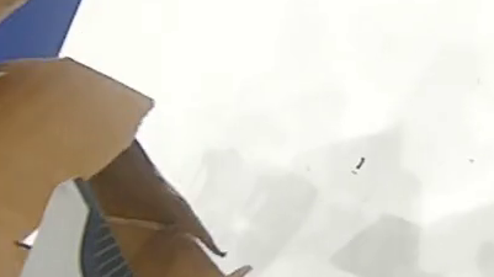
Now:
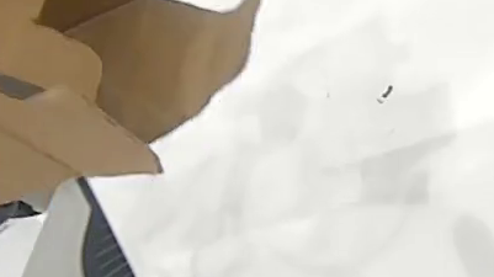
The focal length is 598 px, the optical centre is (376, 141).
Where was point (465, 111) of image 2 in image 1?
[428, 177]
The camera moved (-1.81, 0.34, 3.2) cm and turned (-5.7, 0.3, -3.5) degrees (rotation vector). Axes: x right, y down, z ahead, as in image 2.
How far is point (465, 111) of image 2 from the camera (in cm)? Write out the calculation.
Same point in image 1: (428, 177)
Lens distortion: small
Without the rotation = (428, 177) rotated by (5.7, -0.3, 3.5) degrees = (424, 120)
Shift in x = 424 - 465 = -41 px
Pixels from centre = 424 - 376 = 48 px
Depth = (focal length * move right - pixels from centre * move ahead) / shift = (598 * (-1.81) - 48 * 3.2) / (-41) = (-1082.38 - 153.6) / (-41) = -1235.98 / (-41) = 30.1 cm
